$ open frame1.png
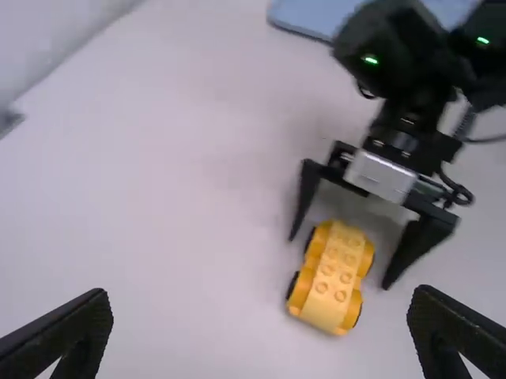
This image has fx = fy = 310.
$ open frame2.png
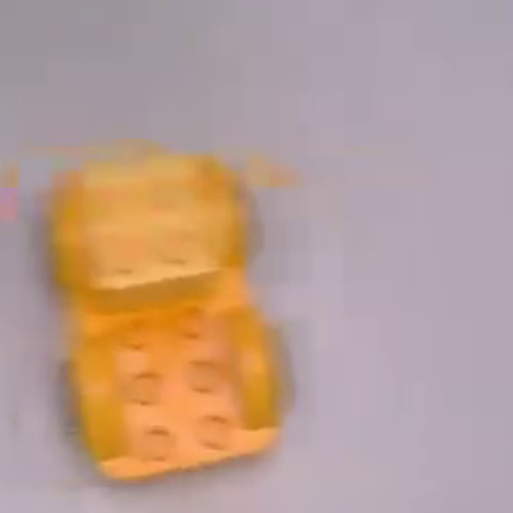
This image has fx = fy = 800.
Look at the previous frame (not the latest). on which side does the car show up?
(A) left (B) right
(B) right
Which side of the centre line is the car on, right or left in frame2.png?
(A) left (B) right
(A) left
